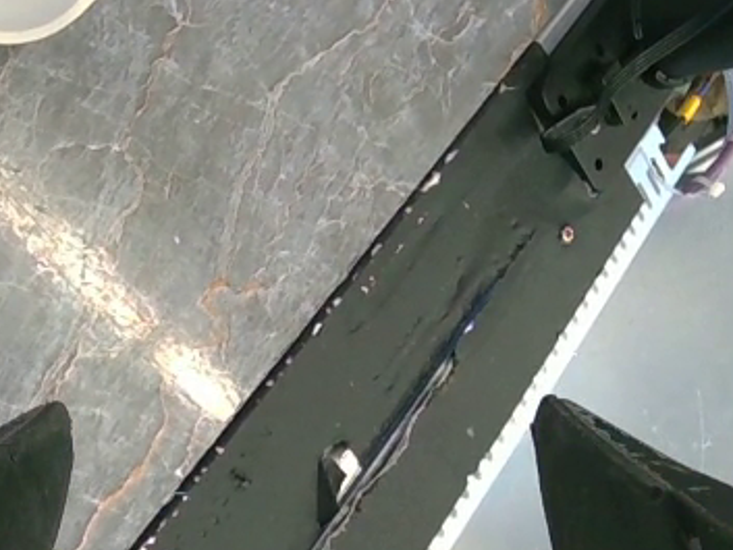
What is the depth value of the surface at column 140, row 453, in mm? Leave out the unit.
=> 281
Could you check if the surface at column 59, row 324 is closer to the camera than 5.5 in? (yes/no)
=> no
